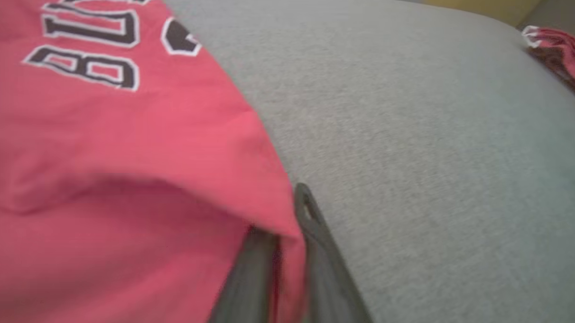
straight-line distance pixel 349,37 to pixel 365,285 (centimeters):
20.5
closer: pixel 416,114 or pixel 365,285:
pixel 365,285
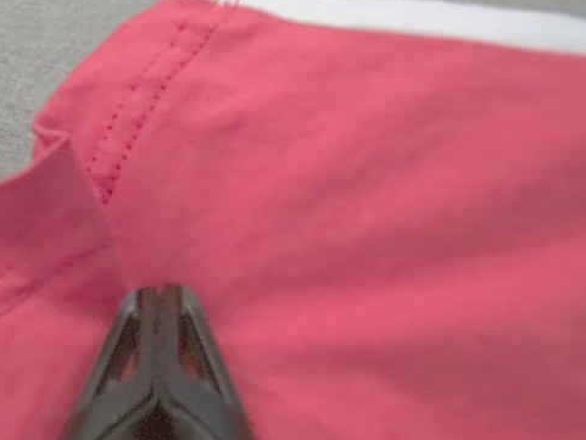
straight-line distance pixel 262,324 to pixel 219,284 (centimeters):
1.1
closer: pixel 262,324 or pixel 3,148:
pixel 262,324
